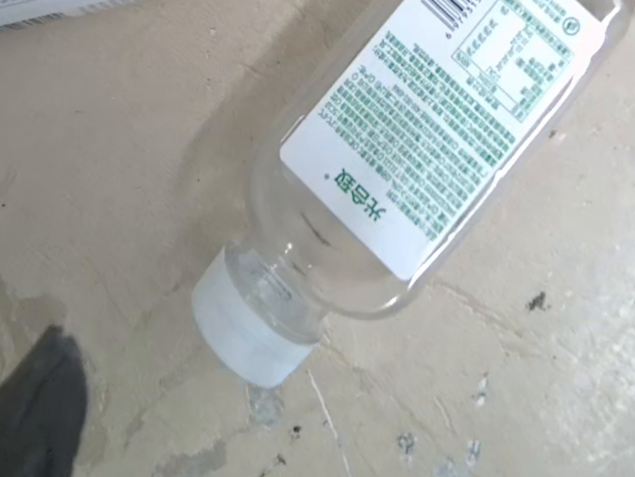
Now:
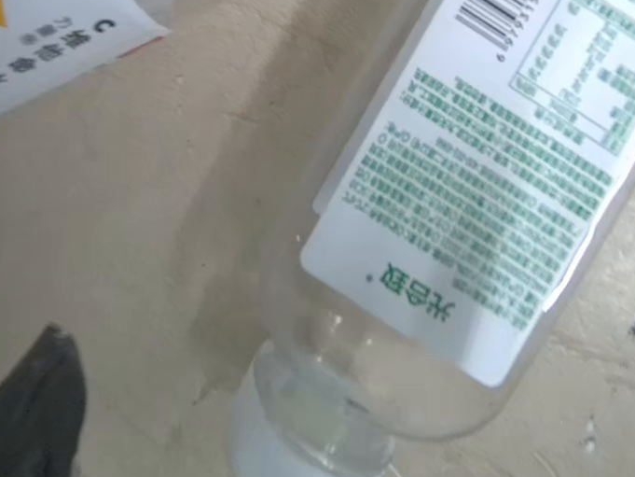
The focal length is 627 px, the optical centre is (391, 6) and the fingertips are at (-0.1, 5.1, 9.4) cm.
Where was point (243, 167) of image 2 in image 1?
[245, 108]
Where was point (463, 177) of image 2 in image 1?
[408, 117]
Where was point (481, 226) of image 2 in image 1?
[415, 156]
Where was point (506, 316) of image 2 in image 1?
[422, 228]
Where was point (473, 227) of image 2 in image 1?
[409, 156]
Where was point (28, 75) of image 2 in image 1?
out of view
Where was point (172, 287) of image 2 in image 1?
[170, 193]
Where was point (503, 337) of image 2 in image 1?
[417, 242]
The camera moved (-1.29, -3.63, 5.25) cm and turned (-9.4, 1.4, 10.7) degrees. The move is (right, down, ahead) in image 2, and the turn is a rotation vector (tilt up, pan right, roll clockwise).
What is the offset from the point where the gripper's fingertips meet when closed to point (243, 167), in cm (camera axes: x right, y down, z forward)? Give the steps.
Same point in image 1: (245, 108)
Lens distortion: small
With the camera's turn undone = (245, 108) rotated by (9.4, -1.4, -10.7) degrees = (243, 31)
Parallax in y = 31 - 167 = -136 px
Pixels from centre = 31 - 6 = 25 px
Depth = (focal length × move down - pixels from centre × move ahead) / parallax = (627 × (-3.63) - 25 × 5.25) / (-136) = (-2276.01 - 131.25) / (-136) = -2407.26 / (-136) = 17.7 cm
Right of the camera ≈ -4.1 cm
Down from the camera ≈ 4.2 cm
Offset = (right, down, depth) - fingertips = (-4.1, 4.2, 17.7) - (-0.1, 5.1, 9.4) = (-4.0, -0.9, 8.3) cm
Is that point where the fingertips would close? no
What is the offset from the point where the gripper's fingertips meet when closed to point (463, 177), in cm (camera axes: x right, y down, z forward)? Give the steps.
Same point in image 1: (408, 117)
Lens distortion: small
With the camera's turn undone = (408, 117) rotated by (9.4, -1.4, -10.7) degrees = (403, 10)
Parallax in y = 10 - 177 = -167 px
Pixels from centre = 10 - 6 = 4 px
Depth = (focal length × move down - pixels from centre × move ahead) / parallax = (627 × (-3.63) - 4 × 5.25) / (-167) = (-2276.01 - 21) / (-167) = -2297.01 / (-167) = 13.8 cm
Right of the camera ≈ 1.6 cm
Down from the camera ≈ 3.5 cm
Offset = (right, down, depth) - fingertips = (1.6, 3.5, 13.8) - (-0.1, 5.1, 9.4) = (1.7, -1.6, 4.4) cm
Is that point where the fingertips would close? no
